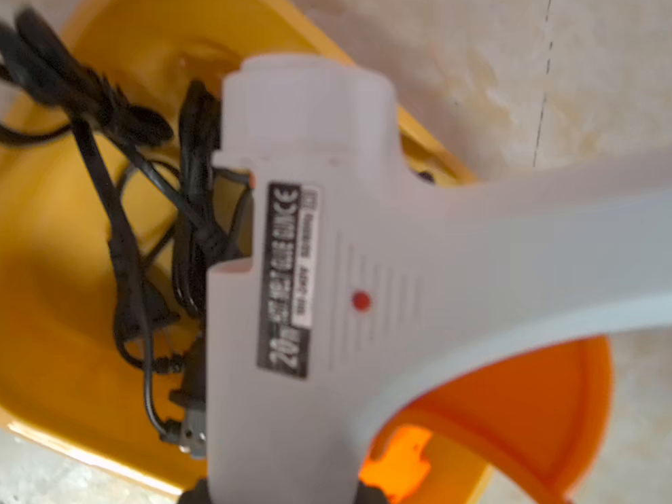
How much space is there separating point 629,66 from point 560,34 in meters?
0.066

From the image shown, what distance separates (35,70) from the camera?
10.3 cm

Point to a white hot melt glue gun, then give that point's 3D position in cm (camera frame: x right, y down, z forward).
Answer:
(303,275), at (-0.5, 0.3, 6.6)

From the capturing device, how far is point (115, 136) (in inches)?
5.90

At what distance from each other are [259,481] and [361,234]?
0.042m

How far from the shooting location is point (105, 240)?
0.197m

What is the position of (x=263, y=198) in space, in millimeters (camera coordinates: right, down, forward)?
(-11, -7, 67)

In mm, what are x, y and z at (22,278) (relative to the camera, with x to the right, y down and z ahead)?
(-134, 10, 180)

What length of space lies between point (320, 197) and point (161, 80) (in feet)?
0.530

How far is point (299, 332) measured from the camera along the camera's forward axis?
0.222 feet

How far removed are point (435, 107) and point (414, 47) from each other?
0.033 metres

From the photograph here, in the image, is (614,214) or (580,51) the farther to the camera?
(580,51)

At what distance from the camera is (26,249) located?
180 millimetres

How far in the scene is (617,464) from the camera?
391mm

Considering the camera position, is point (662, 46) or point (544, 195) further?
point (662, 46)

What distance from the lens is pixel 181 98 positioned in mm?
199

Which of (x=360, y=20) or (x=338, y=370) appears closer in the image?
(x=338, y=370)

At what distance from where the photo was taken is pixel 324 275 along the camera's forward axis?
0.215 ft
